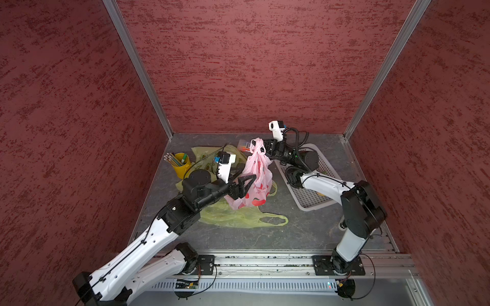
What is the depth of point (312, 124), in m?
1.197
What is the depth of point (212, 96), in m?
1.043
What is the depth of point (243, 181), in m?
0.557
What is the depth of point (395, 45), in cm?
82.6
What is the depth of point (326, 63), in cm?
89.5
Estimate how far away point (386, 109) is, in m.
0.922
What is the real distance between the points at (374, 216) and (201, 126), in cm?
104.7
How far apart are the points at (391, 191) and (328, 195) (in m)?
0.527
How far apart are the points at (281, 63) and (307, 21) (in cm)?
19.3
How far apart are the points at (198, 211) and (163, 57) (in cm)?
77.0
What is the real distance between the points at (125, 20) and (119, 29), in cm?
4.4
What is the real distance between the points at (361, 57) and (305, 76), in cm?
26.2
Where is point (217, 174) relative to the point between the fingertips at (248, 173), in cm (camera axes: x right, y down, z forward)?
-9.2, -0.9, -9.2
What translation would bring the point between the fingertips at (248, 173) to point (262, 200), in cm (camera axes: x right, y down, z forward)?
5.4, 11.4, 7.5
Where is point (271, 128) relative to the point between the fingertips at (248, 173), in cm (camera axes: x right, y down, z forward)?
8.3, -16.0, 3.2
